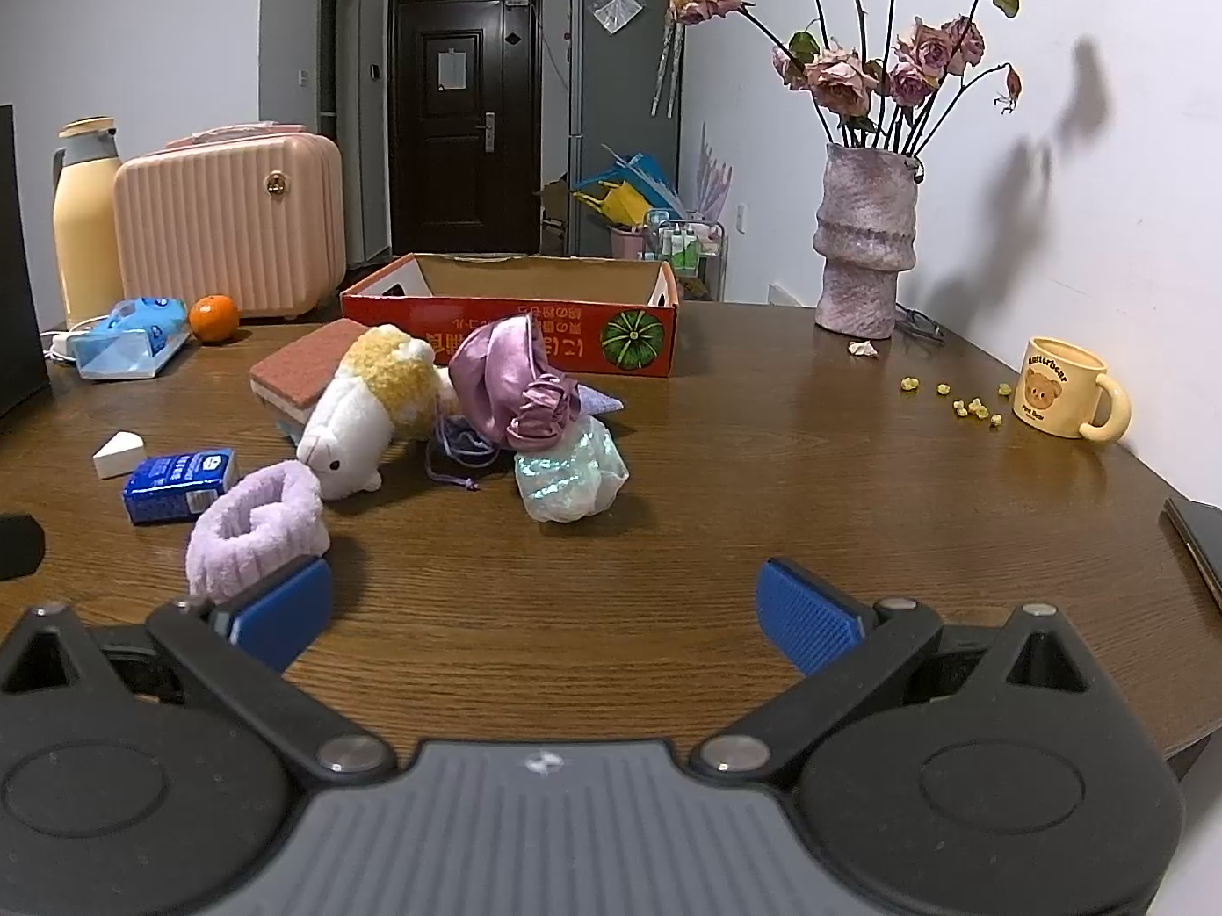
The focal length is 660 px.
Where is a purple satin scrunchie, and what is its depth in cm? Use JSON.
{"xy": [512, 394], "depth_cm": 38.3}
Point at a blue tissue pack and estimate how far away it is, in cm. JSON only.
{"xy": [181, 486], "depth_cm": 37.1}
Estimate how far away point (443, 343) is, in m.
0.633
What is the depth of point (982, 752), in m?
0.048
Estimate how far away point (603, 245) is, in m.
3.212
